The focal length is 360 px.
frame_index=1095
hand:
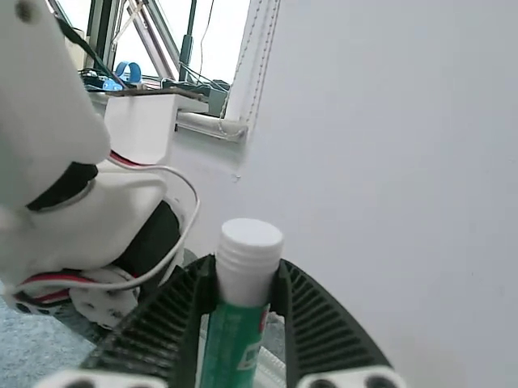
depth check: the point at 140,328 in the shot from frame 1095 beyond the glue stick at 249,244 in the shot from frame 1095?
no

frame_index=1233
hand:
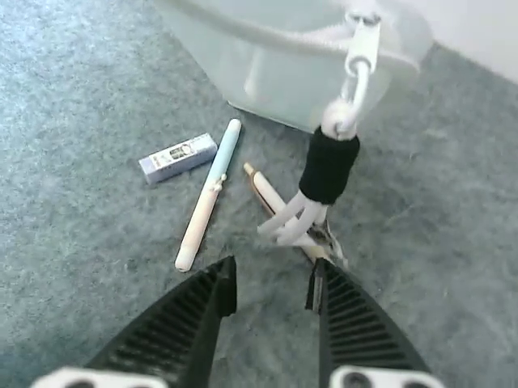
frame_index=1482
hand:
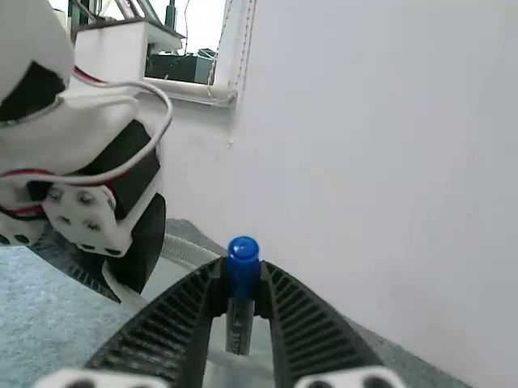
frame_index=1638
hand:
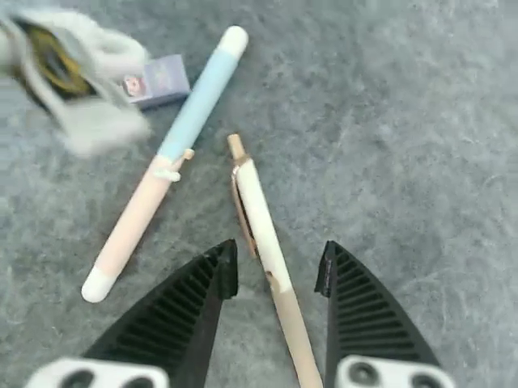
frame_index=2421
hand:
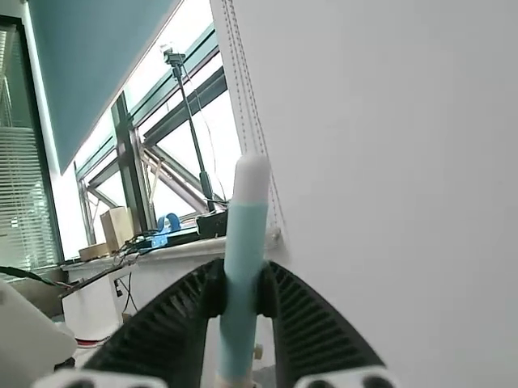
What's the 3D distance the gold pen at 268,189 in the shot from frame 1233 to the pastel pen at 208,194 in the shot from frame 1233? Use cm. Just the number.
4.5

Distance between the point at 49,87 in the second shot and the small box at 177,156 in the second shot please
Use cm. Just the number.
15.6

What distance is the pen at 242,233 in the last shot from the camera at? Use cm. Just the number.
12.3

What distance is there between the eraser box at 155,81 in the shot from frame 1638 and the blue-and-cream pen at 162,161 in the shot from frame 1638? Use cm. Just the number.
3.7

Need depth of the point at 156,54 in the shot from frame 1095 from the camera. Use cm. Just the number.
134.0

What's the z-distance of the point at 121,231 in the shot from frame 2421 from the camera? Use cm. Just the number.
123.0

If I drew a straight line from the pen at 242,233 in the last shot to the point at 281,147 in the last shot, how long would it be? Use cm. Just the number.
49.9

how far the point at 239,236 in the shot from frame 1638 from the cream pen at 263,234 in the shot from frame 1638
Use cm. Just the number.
1.3

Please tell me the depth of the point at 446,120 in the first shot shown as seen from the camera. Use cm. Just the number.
40.8

